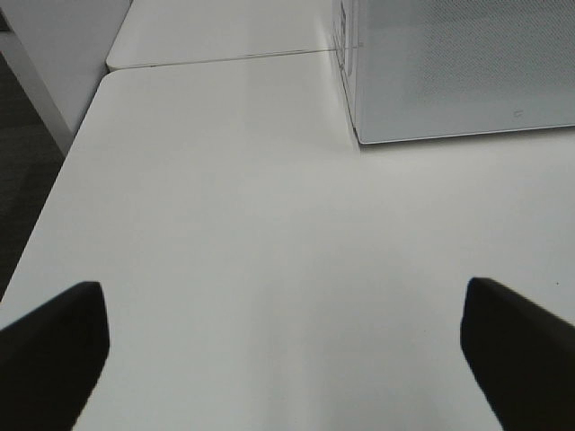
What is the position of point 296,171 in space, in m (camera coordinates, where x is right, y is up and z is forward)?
(0.012, 0.028, 0.516)

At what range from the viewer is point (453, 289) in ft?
1.300

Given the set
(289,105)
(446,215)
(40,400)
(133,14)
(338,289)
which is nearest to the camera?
(40,400)

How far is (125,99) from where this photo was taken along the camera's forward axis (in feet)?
2.138

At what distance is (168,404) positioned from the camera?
1.144 feet

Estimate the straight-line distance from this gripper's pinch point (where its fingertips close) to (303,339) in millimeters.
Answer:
270

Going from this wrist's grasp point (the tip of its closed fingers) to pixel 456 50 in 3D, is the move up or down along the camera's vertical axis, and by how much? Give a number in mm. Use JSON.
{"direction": "up", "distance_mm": 172}

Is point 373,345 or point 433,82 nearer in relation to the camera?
point 373,345

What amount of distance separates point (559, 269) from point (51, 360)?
0.427 m

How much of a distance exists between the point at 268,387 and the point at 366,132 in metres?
0.288

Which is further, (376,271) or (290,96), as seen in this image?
(290,96)

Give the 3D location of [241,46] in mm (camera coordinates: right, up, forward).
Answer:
(-73, 245, 726)

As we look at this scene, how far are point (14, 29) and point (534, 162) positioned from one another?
0.593m

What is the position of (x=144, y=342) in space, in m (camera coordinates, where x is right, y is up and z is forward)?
(-0.122, -0.127, 0.386)

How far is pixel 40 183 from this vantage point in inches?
63.77

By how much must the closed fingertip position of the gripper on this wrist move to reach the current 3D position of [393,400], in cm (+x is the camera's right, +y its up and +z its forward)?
(8.1, -12.2, 21.5)

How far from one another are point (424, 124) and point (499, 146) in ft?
0.309

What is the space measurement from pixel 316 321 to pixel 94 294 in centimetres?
29.6

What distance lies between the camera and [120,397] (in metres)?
0.355

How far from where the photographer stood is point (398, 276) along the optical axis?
41.0 cm

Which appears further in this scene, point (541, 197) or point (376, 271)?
point (541, 197)

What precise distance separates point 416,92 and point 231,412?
34.7cm

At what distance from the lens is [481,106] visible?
48.1 centimetres

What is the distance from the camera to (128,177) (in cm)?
53.6

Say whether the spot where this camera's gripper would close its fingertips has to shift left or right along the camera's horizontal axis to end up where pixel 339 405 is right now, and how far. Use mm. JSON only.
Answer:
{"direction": "right", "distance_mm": 40}

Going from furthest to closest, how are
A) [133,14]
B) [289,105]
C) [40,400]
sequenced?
[133,14], [289,105], [40,400]

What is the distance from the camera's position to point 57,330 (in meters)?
0.096
